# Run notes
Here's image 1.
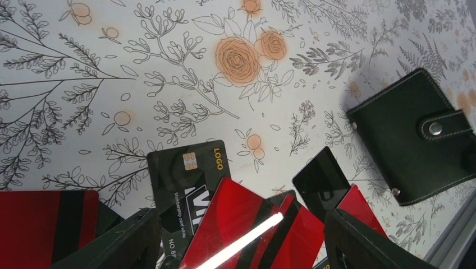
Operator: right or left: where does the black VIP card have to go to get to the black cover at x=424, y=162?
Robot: right
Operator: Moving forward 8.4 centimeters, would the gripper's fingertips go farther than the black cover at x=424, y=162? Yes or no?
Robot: No
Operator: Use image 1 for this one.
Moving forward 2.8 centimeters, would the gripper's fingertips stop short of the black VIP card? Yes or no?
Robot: Yes
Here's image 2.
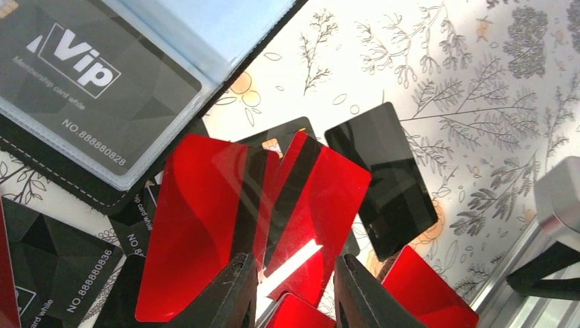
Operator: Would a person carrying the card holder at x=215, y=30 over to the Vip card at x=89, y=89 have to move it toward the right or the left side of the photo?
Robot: left
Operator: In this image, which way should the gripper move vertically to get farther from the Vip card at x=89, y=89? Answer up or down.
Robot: down
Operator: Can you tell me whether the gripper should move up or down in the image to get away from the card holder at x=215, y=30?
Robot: down
